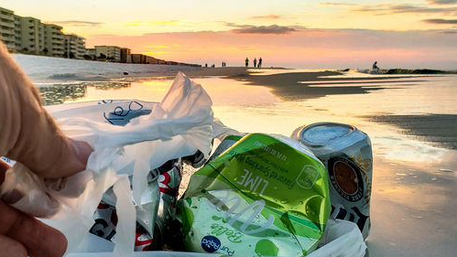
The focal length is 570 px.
- How far would I have to move to get from the point at (246, 146) to the aluminum can seen at (343, 168) in a straight line?
Options: 15.2 cm | 9.5 cm | 5.9 cm | 24.4 cm
- 9.5 cm
- I'd like the distance from the camera to the aluminum can seen at (343, 168).
Options: 99.2 cm | 48.4 cm
- 48.4 cm
- What is the depth value of the crushed can seen at (255, 201)?
Options: 19.8 cm | 43.1 cm | 29.2 cm | 63.5 cm
- 43.1 cm
